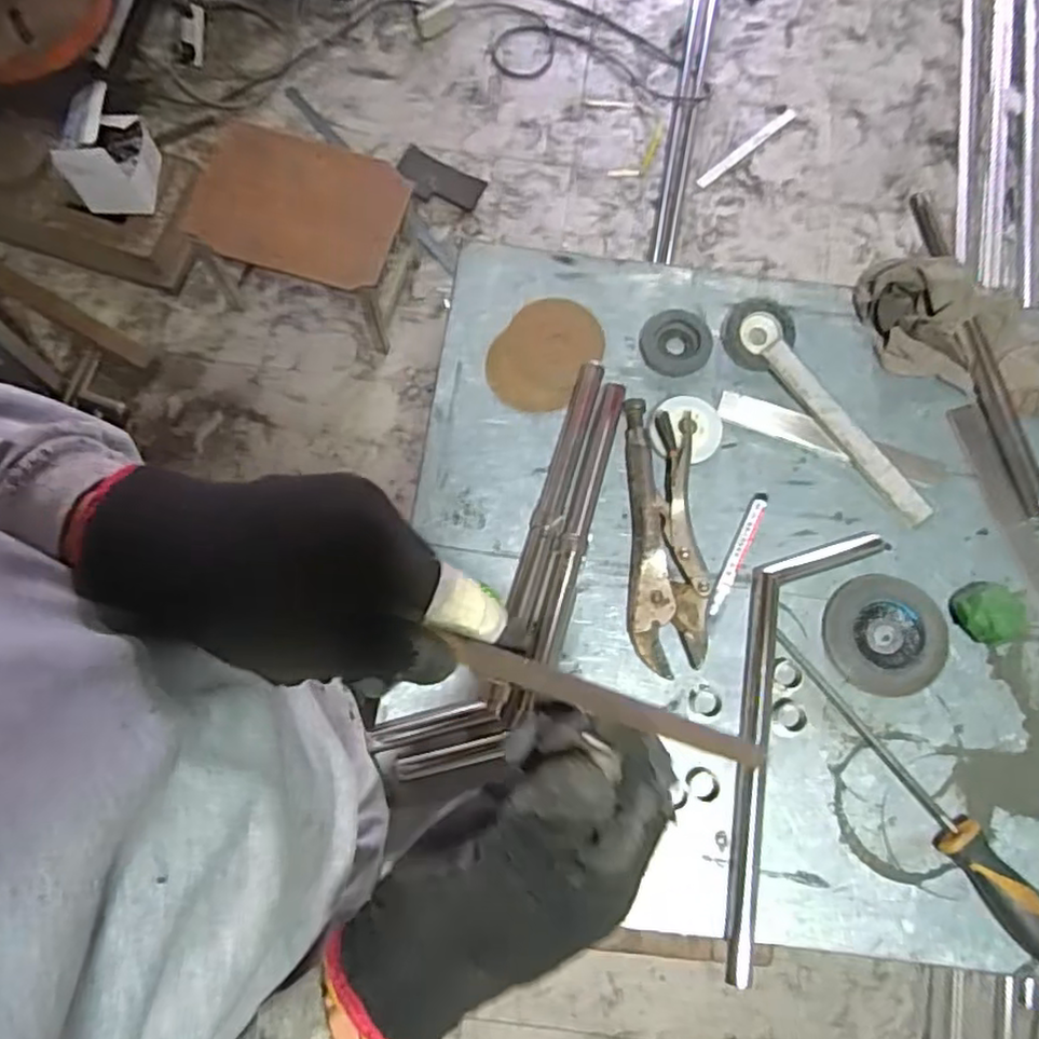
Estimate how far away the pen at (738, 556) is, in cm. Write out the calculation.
Edges: (763, 494), (710, 618)
Actual size across the view ≈ 10.7 cm
Size in the image = √((763 - 710)² + (618 - 494)²) = 135 px
Focal length ≈ 720 px
Distance from the camera = focal length · actual size / size in the image = 720 · 10.7 / 135 = 57.1 cm
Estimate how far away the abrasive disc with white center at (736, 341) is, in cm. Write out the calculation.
Edges: (720, 333), (795, 333)
Actual size across the view ≈ 6.4 cm
Size in the image = 795 - 720 = 75 px
Distance from the camera = focal length · actual size / size in the image = 720 · 6.4 / 75 = 61.4 cm
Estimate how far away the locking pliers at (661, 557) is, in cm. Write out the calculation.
Edges: (664, 410), (666, 680)
Actual size across the view ≈ 21.6 cm
Size in the image = √((666 - 664)² + (680 - 410)²) = 270 px
Distance from the camera = focal length · actual size / size in the image = 720 · 21.6 / 270 = 57.6 cm
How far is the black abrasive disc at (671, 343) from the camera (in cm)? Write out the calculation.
Edges: (638, 343), (713, 343)
Actual size across the view ≈ 6.4 cm
Size in the image = 713 - 638 = 75 px
Distance from the camera = focal length · actual size / size in the image = 720 · 6.4 / 75 = 61.4 cm
